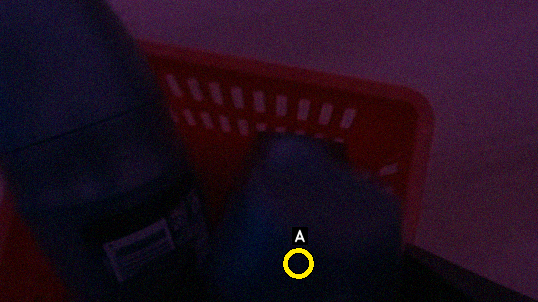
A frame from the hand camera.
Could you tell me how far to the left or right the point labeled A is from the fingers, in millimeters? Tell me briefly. Probably 4 mm left.
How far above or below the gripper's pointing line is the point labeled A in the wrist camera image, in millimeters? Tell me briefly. Approximately 16 mm up.
